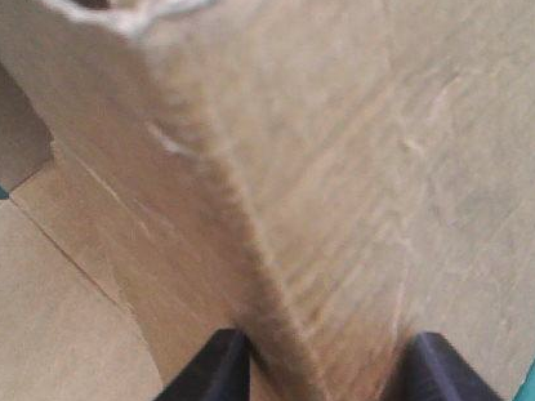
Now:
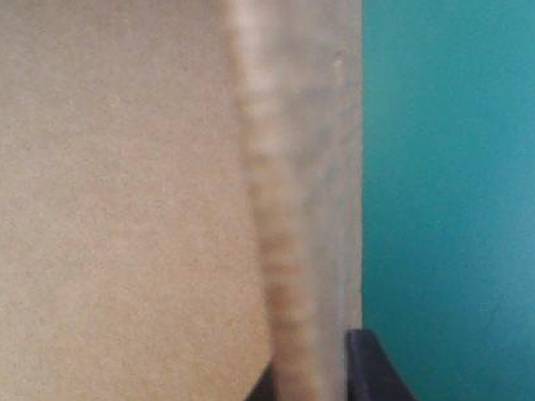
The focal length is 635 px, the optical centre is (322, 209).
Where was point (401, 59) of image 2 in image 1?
out of view
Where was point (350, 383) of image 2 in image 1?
on the gripper
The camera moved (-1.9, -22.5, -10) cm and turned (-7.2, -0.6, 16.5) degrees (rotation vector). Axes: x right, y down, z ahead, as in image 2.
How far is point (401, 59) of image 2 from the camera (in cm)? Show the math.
Same point in image 1: out of view, so can't triangulate
Depth by eye ≈ 45.6 cm
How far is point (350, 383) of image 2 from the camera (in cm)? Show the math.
Same point in image 1: it moves with the camera, so can't triangulate
Depth by eye ≈ 10.0 cm
